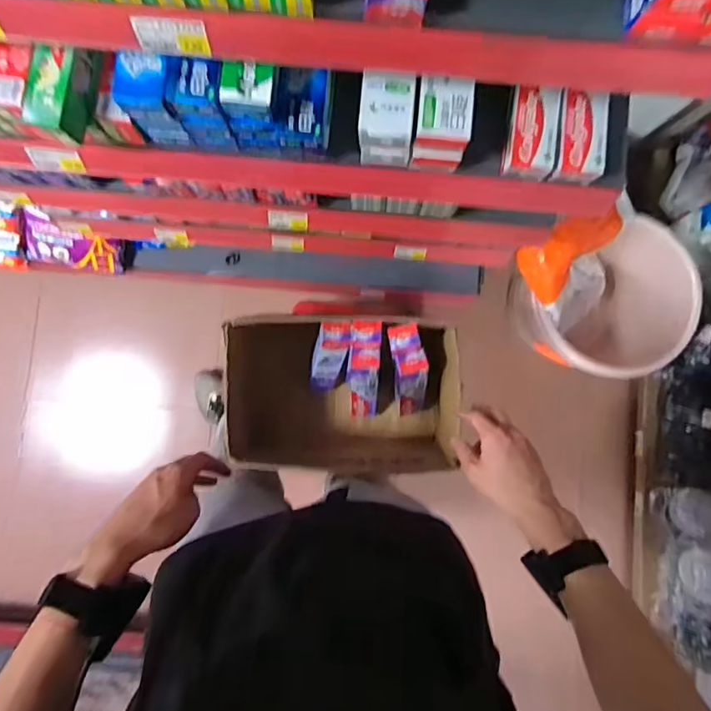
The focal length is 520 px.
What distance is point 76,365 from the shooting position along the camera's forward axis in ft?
4.586

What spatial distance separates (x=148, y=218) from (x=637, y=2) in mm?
825

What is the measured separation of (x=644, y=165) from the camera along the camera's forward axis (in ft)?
4.459

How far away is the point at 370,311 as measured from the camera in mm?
1312

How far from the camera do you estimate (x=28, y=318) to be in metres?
1.392

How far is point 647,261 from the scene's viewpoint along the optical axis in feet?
4.141

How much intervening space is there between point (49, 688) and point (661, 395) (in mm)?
1320

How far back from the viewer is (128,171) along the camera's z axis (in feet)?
2.316

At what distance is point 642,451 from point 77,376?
4.796 ft

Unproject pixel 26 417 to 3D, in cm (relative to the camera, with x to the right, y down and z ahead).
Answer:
(-88.2, 16.2, 140.4)

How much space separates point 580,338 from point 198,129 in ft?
4.166

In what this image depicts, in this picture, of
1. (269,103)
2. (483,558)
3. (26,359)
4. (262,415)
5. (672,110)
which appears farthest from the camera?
(26,359)

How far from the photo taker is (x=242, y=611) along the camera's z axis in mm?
484

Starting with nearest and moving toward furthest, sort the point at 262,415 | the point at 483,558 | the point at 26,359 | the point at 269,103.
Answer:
the point at 269,103 → the point at 483,558 → the point at 262,415 → the point at 26,359

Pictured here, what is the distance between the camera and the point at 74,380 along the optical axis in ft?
4.602

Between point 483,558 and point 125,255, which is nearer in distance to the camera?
point 483,558

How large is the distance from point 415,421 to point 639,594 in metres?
0.759

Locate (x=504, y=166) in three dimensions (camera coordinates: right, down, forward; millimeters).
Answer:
(165, -211, 567)

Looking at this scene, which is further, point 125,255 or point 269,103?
point 125,255

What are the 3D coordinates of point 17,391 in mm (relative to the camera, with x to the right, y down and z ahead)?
(-909, 94, 1405)

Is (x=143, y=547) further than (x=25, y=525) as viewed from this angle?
No

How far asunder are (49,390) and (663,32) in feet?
4.912

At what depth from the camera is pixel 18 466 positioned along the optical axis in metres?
1.408
